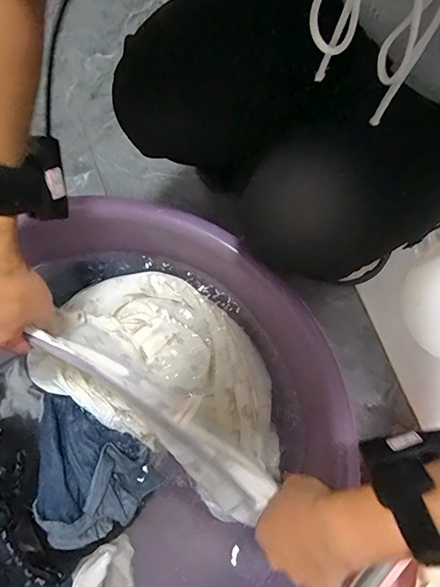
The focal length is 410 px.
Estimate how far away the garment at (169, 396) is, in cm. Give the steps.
Edges: (28, 333), (265, 508)
True span ≈ 33.1 cm
Span in the image = sqrt((265 - 28)^2 + (508 - 333)^2) = 295 px
Depth = focal length * true span / span in the image = 410 * 33.1 / 295 = 46.0 cm
